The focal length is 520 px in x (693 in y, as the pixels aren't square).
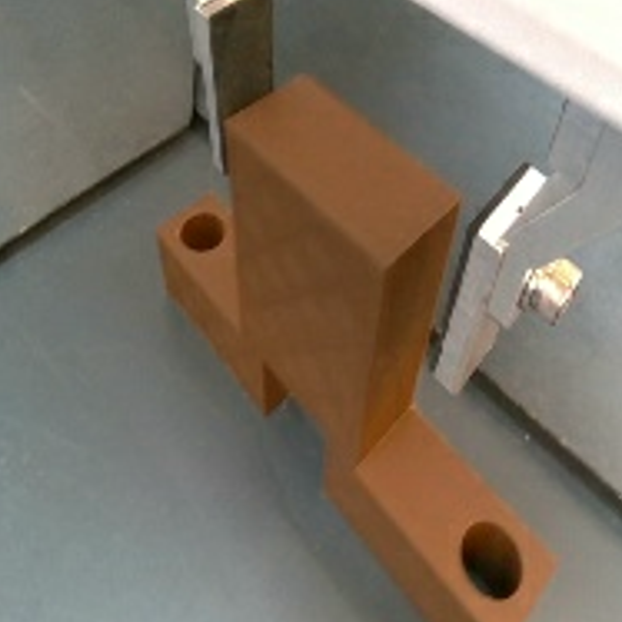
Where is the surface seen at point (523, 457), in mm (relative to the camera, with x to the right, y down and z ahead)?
(87, 45, 212)

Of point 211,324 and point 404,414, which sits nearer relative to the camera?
point 404,414

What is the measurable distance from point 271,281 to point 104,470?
0.094 metres

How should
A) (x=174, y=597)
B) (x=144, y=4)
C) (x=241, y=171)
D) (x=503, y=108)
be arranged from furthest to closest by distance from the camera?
1. (x=144, y=4)
2. (x=503, y=108)
3. (x=174, y=597)
4. (x=241, y=171)

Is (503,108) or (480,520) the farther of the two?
(503,108)

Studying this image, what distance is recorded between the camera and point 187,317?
0.242 meters

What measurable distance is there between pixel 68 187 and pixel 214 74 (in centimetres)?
15.4

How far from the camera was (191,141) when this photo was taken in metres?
0.310

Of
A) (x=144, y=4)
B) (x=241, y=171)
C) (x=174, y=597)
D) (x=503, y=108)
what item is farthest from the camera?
(x=144, y=4)

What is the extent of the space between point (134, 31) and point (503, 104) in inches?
7.72

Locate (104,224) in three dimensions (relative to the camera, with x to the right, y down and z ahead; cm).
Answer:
(-10.8, -3.4, 27.2)

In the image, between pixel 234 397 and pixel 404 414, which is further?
pixel 234 397

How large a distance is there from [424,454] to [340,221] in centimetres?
7.8

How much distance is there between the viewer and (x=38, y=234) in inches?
10.44

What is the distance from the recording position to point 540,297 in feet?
0.375

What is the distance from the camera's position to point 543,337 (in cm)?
21.2

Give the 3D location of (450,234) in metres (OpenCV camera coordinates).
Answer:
(0.037, -0.015, 0.138)

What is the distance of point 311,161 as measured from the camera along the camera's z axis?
0.456 ft

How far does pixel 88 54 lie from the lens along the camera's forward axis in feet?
0.901

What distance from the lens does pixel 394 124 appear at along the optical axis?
251 mm

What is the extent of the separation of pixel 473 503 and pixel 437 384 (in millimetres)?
66

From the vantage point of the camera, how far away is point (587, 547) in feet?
0.634

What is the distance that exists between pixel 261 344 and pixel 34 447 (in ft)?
0.323
